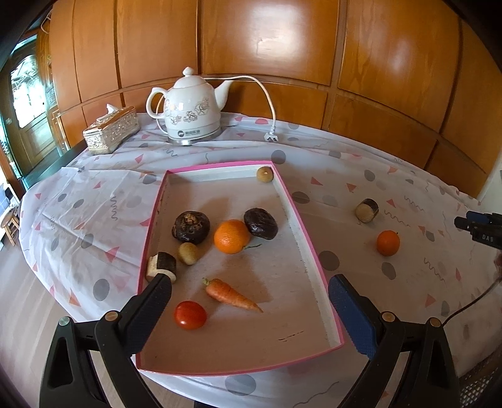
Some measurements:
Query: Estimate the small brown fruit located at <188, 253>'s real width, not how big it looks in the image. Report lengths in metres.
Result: 0.02m
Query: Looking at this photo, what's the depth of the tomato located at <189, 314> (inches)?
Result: 6in
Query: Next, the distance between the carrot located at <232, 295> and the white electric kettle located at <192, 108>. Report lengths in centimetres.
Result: 40cm
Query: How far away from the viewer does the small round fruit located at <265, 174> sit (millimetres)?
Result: 312mm
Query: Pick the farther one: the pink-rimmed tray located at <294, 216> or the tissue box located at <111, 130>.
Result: the tissue box
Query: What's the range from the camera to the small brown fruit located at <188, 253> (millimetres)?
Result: 202mm
